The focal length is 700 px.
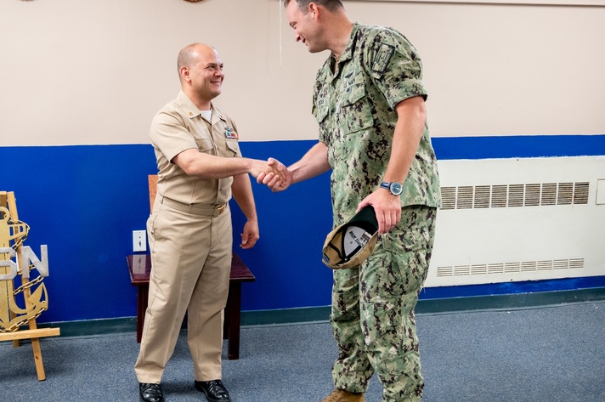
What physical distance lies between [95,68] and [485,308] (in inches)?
100

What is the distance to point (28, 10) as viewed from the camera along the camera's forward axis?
3.33m

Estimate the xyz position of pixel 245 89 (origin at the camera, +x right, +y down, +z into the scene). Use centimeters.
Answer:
(-30, -58, 368)

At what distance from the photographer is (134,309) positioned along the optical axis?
12.1 feet

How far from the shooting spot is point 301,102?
12.4 ft

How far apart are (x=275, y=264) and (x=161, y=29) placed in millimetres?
1380

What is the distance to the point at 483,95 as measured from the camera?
402cm

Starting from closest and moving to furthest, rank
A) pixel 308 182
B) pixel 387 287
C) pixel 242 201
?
1. pixel 387 287
2. pixel 242 201
3. pixel 308 182

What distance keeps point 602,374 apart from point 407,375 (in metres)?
1.38

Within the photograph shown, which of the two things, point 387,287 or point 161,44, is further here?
point 161,44

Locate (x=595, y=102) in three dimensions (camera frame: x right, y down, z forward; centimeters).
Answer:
(173, -58, 420)

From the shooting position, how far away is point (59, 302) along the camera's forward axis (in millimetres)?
3570

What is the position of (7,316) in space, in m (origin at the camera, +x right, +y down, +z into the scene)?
(-1.29, 0.50, 3.03)

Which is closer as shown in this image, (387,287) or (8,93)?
(387,287)

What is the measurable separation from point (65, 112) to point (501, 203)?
244 cm

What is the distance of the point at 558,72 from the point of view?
13.5 feet

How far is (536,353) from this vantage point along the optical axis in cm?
351

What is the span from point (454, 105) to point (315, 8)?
179cm

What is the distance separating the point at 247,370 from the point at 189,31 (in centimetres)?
169

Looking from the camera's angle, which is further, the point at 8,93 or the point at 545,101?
the point at 545,101

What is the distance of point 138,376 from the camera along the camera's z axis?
295cm

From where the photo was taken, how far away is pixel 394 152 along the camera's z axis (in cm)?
217

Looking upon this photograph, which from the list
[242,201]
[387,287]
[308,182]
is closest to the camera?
[387,287]
